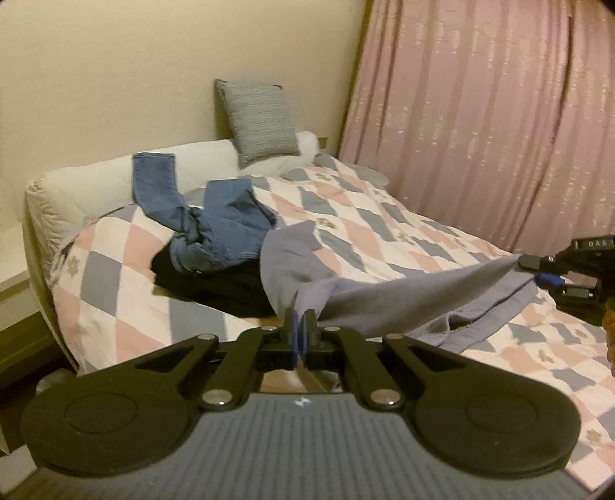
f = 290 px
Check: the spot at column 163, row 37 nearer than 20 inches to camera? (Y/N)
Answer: N
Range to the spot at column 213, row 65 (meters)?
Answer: 1.024 meters
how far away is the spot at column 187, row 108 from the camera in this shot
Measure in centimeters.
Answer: 102.9 centimeters
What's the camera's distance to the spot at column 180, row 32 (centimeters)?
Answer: 81.8 centimeters
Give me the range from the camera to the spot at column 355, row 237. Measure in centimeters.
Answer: 100.3 centimeters
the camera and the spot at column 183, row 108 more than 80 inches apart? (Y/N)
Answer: N
